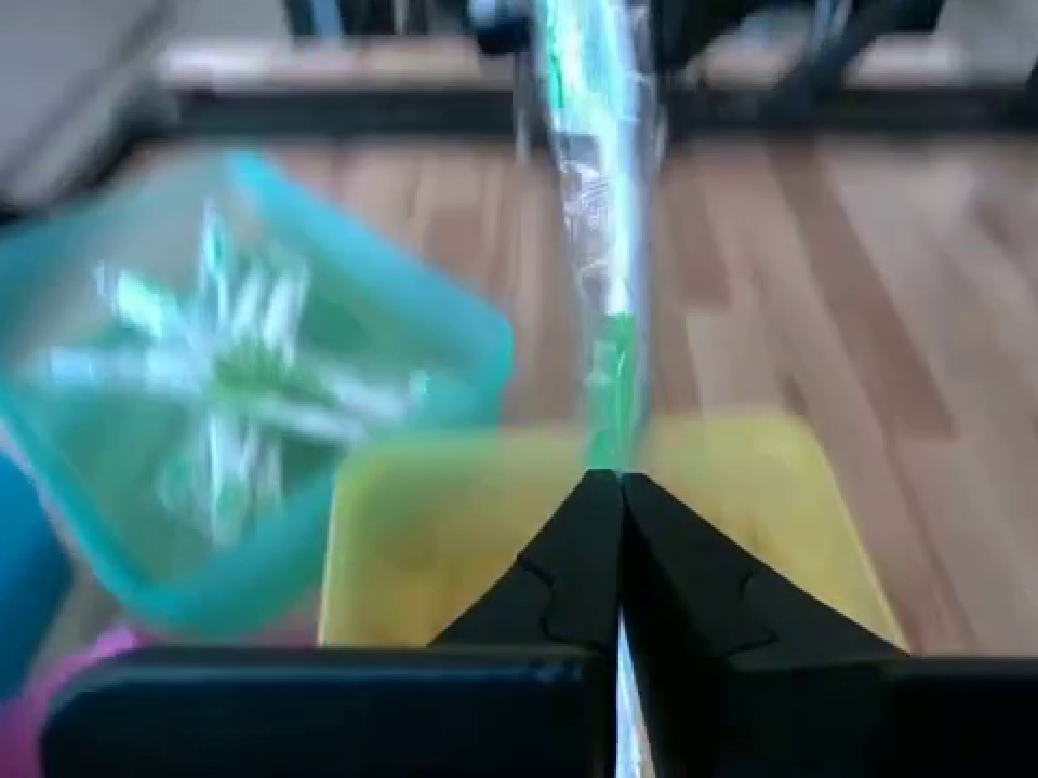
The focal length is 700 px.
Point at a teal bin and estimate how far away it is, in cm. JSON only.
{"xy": [107, 338], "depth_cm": 36.8}
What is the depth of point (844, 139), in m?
0.555
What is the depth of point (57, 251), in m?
0.374
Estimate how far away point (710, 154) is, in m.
0.542
